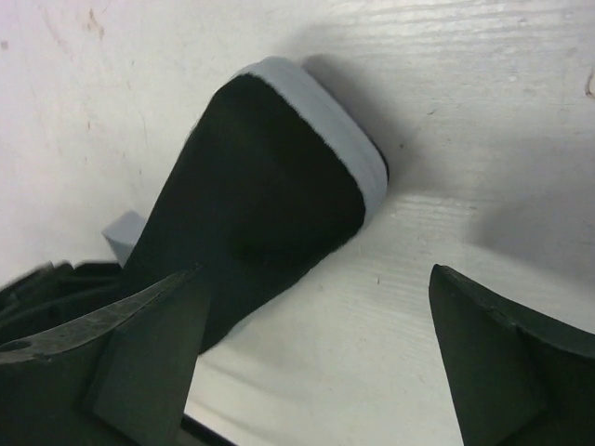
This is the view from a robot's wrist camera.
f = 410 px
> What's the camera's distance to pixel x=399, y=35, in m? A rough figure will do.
0.14 meters
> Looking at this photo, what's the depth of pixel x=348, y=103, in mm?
168 millimeters
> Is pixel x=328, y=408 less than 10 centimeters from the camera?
no
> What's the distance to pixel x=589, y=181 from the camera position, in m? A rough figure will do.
0.13 meters
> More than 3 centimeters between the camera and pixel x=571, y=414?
yes
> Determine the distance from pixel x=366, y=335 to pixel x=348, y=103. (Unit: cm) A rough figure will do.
12 centimeters
